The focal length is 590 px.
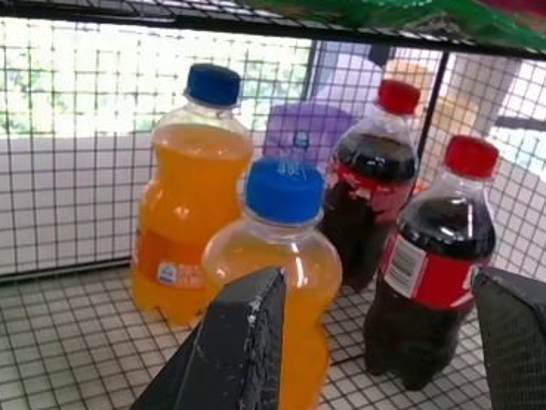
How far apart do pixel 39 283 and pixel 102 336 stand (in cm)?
6.8

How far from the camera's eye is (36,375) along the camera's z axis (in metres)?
0.318

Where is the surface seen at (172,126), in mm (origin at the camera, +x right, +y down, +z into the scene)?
(-54, -42, 325)

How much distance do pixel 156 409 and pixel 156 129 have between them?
0.276 m

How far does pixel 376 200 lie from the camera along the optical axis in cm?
39.1

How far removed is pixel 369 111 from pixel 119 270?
0.203 m

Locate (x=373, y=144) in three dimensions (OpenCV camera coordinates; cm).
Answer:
(6.7, -4.0, 38.7)

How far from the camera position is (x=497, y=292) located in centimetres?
8.8

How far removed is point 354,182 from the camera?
15.36 inches

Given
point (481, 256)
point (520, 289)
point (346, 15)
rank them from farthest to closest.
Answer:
point (481, 256)
point (346, 15)
point (520, 289)

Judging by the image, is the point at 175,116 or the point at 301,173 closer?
the point at 301,173

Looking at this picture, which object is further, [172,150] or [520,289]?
[172,150]

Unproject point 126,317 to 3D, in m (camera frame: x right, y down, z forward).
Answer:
(-0.091, 0.071, 0.370)

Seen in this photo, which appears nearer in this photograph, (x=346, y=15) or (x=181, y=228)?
(x=346, y=15)

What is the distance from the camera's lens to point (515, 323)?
0.262 ft

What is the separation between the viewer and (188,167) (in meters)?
0.325

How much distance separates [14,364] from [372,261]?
23.4 centimetres

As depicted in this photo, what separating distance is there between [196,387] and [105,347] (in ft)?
0.975

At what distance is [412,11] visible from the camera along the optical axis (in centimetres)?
20.4

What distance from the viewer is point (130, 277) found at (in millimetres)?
407

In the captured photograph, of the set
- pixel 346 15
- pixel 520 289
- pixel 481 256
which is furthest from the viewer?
pixel 481 256

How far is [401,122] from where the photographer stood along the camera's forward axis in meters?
0.391

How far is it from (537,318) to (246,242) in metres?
0.164
